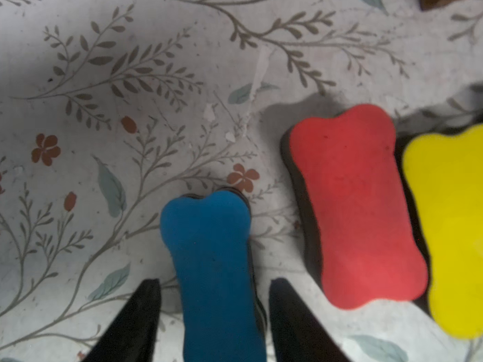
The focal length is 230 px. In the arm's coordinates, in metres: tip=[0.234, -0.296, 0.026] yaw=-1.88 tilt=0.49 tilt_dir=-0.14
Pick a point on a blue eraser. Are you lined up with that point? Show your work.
Blue eraser: pixel (208, 239)
Where the gripper would land: (210, 290)
Offset right in the picture ~ 0.000 m
Offset up in the picture ~ 0.021 m
Picture right, in the arm's axes = (cos(yaw), sin(yaw)) = (cos(-1.88), sin(-1.88)) = (-0.304, -0.953)
Picture up, in the arm's axes = (-sin(yaw), cos(yaw)) = (0.953, -0.304)
Move = offset right * picture right + offset up * picture up = 0.000 * (-0.304, -0.953) + 0.021 * (0.953, -0.304) = (0.020, -0.006) m
Target = tip + move = (0.234, -0.296) + (0.020, -0.006) = (0.254, -0.302) m
Length of the move = sqrt(0.020**2 + (-0.006)**2) = 0.021 m
Lined up (within 0.02 m)? 0.021 >= 0.02, so no
